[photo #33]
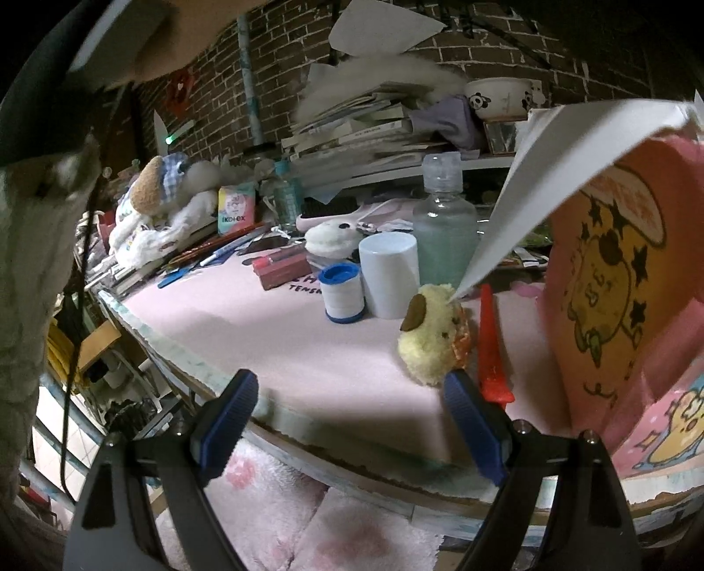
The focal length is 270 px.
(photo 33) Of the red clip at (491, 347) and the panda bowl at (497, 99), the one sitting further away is the panda bowl.
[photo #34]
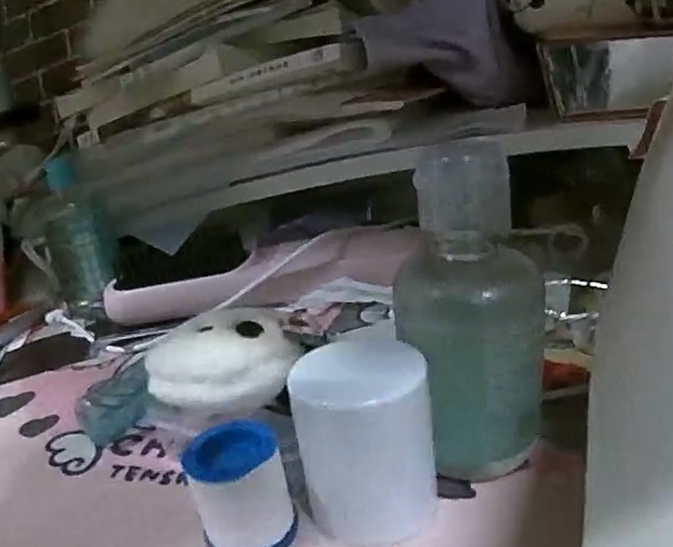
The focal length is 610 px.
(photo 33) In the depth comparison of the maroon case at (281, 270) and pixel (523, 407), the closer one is pixel (523, 407).
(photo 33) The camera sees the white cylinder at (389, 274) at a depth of 17cm.
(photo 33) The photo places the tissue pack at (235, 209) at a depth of 42cm.
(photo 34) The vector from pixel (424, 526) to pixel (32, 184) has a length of 49cm.
